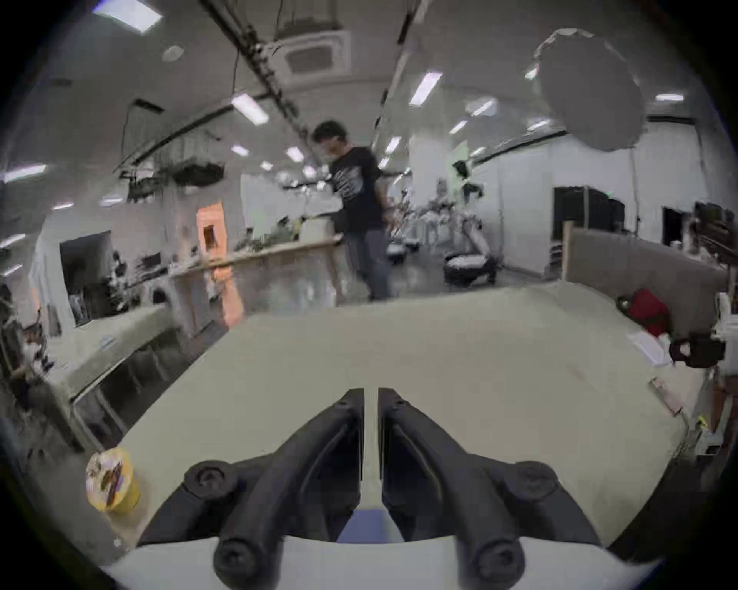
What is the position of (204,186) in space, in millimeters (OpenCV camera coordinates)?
(-5380, -3564, 5222)

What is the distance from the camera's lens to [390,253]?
3741 mm

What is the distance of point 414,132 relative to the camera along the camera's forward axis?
15.668 ft

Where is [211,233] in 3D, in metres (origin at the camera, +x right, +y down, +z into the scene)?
(-5.250, -2.064, 5.842)

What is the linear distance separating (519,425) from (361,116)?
28.627 feet

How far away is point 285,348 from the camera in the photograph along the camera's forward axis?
2.526 ft

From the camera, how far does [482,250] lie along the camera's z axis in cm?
247.5

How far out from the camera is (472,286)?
2.480m

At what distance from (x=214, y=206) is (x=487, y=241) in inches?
300.71

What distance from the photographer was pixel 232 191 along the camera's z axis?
540.5 cm

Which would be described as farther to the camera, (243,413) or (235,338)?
(235,338)

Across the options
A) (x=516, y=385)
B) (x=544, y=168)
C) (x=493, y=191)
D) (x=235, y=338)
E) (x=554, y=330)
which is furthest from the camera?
(x=493, y=191)

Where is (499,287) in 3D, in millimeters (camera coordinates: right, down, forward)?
(1578, -101, 2348)

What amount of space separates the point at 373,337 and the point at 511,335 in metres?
0.501

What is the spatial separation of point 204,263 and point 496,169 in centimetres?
416.6

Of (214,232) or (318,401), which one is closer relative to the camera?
(318,401)

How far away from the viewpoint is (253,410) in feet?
1.545

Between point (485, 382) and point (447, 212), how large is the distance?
2272 mm

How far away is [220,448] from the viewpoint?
1.121 ft

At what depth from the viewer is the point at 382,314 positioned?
97.7cm

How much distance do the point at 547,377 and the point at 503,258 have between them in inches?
130.35

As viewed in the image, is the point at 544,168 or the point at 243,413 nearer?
the point at 243,413

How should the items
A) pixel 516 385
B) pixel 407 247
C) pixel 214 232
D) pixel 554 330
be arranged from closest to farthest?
pixel 516 385
pixel 554 330
pixel 407 247
pixel 214 232
